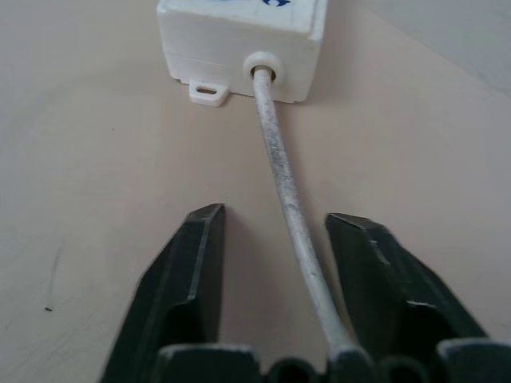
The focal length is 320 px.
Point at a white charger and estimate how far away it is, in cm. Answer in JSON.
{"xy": [215, 40], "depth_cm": 10.4}
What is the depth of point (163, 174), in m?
0.110
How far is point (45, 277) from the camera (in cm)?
9.3
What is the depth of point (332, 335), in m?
0.079
